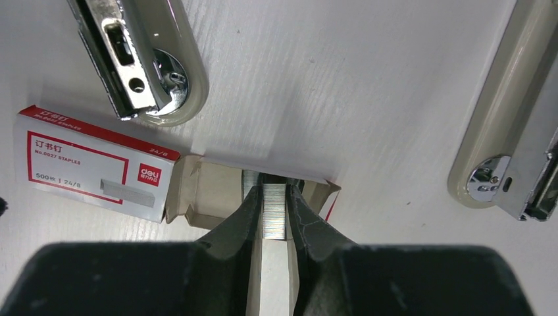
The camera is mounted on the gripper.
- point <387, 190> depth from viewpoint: 16.1 centimetres
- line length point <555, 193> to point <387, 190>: 7.1 centimetres
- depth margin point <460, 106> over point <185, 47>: 2.1 centimetres
